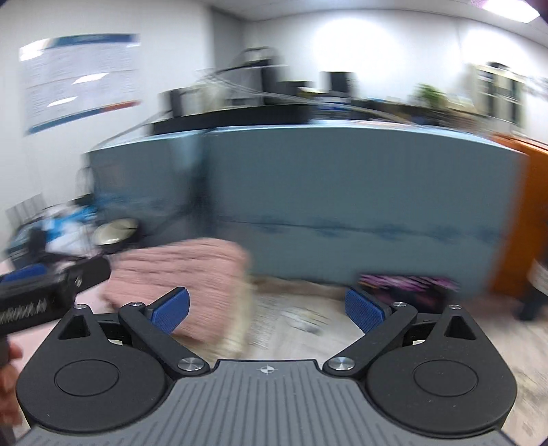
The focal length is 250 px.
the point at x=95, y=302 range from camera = 17 inches.
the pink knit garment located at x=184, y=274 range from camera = 13 inches.
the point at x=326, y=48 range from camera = 121 inches.
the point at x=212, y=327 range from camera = 11 inches.
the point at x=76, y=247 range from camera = 24 inches.
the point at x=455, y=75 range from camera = 93 inches.
